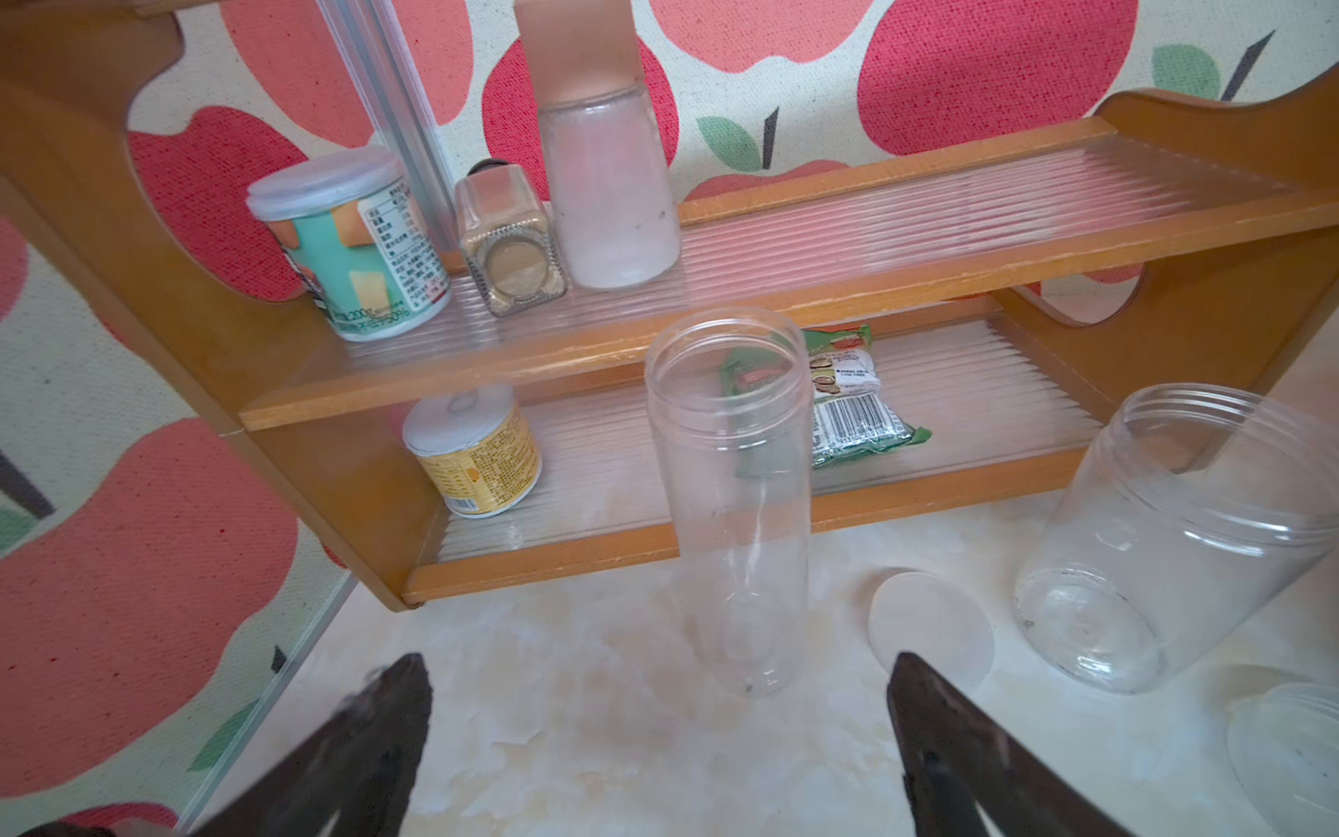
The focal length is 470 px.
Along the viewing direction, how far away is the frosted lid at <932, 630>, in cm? 24.3 cm.
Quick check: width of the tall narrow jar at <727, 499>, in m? 0.049 m.
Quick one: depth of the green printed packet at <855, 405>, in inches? 12.0 in.
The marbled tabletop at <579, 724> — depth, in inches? 9.4 in.
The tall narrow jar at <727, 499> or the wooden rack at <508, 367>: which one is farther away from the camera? The wooden rack.
